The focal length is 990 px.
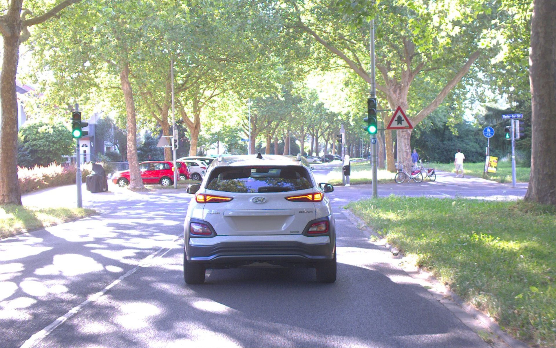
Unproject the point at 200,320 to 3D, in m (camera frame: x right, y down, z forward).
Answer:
(-0.72, 1.42, 9.46)

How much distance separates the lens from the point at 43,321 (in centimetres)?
948

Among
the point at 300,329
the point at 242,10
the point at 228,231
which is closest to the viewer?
the point at 300,329

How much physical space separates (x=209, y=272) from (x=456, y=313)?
119 inches

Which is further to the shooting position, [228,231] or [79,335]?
[228,231]

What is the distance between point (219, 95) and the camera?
7264cm

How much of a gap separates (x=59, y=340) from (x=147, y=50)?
3928 centimetres

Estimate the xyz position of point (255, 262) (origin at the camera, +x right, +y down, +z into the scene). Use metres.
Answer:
(-0.23, 1.01, 10.95)

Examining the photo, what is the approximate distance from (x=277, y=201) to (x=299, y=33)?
121ft

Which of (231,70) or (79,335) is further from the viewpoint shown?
(231,70)

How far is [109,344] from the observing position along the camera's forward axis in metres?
8.20

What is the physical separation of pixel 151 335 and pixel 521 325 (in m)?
3.15

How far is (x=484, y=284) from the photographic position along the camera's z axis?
35.0 ft

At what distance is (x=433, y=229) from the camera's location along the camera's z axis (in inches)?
714

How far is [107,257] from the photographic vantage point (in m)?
16.0

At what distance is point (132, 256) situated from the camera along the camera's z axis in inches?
628

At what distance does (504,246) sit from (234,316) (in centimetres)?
543

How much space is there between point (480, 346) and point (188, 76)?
59.1 meters

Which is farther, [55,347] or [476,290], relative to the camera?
[476,290]

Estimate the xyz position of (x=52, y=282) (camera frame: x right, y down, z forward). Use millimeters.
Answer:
(-2870, 1426, 12734)

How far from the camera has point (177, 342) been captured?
27.4ft

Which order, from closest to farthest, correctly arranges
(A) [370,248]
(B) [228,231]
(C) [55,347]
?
(C) [55,347], (B) [228,231], (A) [370,248]

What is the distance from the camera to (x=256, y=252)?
36.0ft
